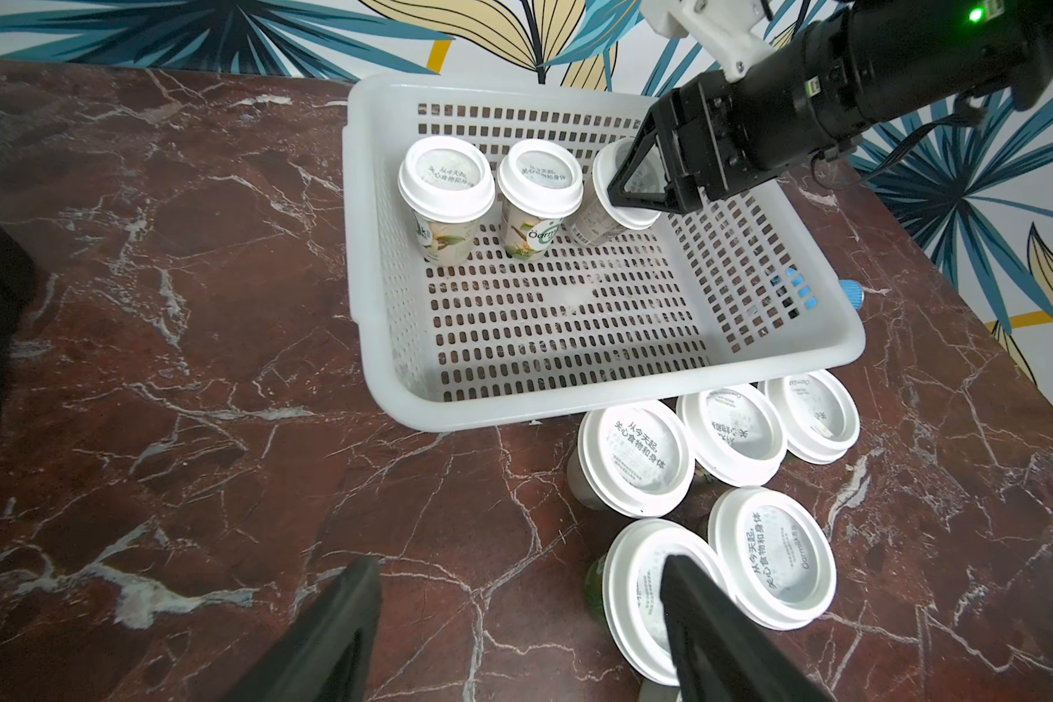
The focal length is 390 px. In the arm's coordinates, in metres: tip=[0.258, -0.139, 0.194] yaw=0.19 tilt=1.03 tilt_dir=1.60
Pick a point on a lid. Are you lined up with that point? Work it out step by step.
Lid: at (444, 179)
Going straight down, the gripper lands at: (444, 589)
Error right in the picture ~ -0.032 m
Error up in the picture ~ 0.260 m
Picture right, in the arm's axes = (cos(yaw), sin(yaw)) = (cos(0.19), sin(0.19)) = (0.982, 0.189)
Picture up, in the arm's axes = (-sin(yaw), cos(yaw)) = (-0.189, 0.982)
Move = error right * picture right + error up * picture up = -0.032 * (0.982, 0.189) + 0.260 * (-0.189, 0.982) = (-0.081, 0.249) m
New position = tip + move = (0.258, -0.139) + (-0.081, 0.249) = (0.177, 0.110) m
Distance to move = sqrt((-0.081)**2 + 0.249**2) = 0.262 m
Lined up (within 0.02 m)? 0.262 >= 0.02, so no
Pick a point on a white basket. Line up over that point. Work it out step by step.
White basket: at (705, 303)
Going straight down, the gripper lands at: (444, 589)
Error right in the picture ~ 0.234 m
Error up in the picture ~ 0.232 m
Picture right, in the arm's axes = (cos(yaw), sin(yaw)) = (cos(0.19), sin(0.19)) = (0.982, 0.189)
Picture up, in the arm's axes = (-sin(yaw), cos(yaw)) = (-0.189, 0.982)
Move = error right * picture right + error up * picture up = 0.234 * (0.982, 0.189) + 0.232 * (-0.189, 0.982) = (0.186, 0.272) m
New position = tip + move = (0.258, -0.139) + (0.186, 0.272) = (0.444, 0.133) m
Distance to move = sqrt(0.186**2 + 0.272**2) = 0.330 m
Lined up to begin with (within 0.02 m)? 0.330 >= 0.02, so no
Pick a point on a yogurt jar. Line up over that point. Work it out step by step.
Yogurt jar: at (538, 169)
Going straight down, the gripper lands at: (444, 589)
Error right in the picture ~ 0.042 m
Error up in the picture ~ 0.283 m
Picture right, in the arm's axes = (cos(yaw), sin(yaw)) = (cos(0.19), sin(0.19)) = (0.982, 0.189)
Picture up, in the arm's axes = (-sin(yaw), cos(yaw)) = (-0.189, 0.982)
Move = error right * picture right + error up * picture up = 0.042 * (0.982, 0.189) + 0.283 * (-0.189, 0.982) = (-0.012, 0.286) m
New position = tip + move = (0.258, -0.139) + (-0.012, 0.286) = (0.246, 0.147) m
Distance to move = sqrt((-0.012)**2 + 0.286**2) = 0.286 m
Lined up to begin with (within 0.02 m)? 0.286 >= 0.02, so no
